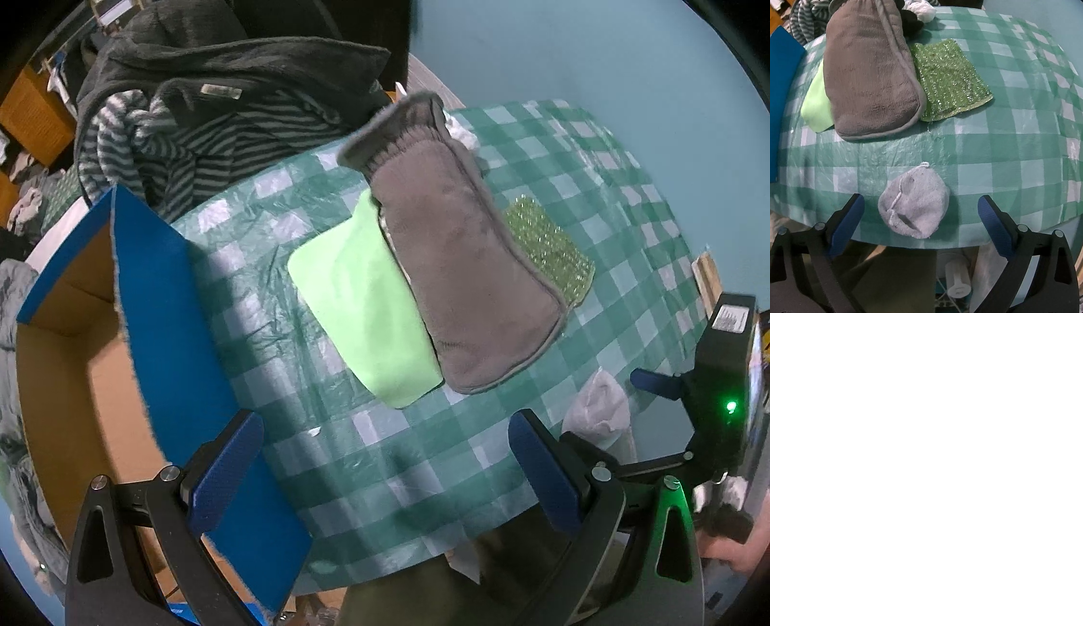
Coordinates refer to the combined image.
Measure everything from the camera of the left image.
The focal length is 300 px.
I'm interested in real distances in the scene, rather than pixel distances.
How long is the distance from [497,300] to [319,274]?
135 mm

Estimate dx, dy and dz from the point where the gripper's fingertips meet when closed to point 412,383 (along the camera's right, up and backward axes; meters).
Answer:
(0.020, -0.006, -0.070)

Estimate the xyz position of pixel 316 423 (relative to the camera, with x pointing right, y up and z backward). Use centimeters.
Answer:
(-5.0, -7.4, -20.8)

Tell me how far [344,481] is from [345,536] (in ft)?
0.163

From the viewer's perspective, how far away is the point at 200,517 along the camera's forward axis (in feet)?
0.190

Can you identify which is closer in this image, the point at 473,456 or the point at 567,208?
the point at 473,456

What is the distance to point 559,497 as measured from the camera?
65 mm

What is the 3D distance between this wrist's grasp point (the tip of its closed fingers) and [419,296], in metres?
0.075

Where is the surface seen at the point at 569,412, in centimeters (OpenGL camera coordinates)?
(14.4, -6.8, -18.8)

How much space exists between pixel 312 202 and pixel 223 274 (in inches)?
4.08

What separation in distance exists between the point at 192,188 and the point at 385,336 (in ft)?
1.394

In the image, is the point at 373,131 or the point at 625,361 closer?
the point at 373,131

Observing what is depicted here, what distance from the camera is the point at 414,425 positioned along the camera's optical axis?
0.208m

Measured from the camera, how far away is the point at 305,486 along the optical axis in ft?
0.648

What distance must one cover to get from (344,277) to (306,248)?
0.057 metres

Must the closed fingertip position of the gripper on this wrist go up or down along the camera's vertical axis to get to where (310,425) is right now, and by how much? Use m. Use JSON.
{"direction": "down", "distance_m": 0.041}

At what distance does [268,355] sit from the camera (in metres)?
0.219

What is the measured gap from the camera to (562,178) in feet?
0.834

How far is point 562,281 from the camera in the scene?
0.712 feet

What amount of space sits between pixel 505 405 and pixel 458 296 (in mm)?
101

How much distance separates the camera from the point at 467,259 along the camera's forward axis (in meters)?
0.164

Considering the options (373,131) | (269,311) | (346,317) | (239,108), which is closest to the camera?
(373,131)

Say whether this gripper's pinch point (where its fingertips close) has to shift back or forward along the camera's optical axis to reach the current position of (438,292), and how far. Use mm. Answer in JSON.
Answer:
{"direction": "forward", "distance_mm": 40}

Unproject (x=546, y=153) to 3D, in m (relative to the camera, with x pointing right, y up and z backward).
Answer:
(0.188, 0.198, -0.262)

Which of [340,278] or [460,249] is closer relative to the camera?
[460,249]

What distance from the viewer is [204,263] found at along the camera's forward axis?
236 mm

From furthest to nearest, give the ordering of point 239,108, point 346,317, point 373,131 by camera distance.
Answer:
1. point 239,108
2. point 346,317
3. point 373,131
